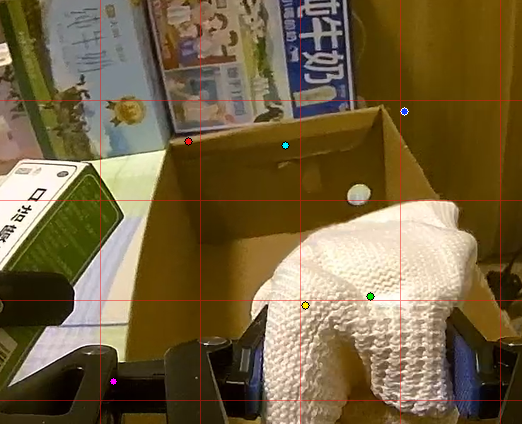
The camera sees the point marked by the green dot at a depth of 110mm.
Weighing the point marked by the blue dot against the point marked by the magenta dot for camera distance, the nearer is the point marked by the magenta dot.
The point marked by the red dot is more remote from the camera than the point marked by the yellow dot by 390mm.
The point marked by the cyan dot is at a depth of 501mm.
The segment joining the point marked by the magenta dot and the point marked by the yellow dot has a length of 42mm.
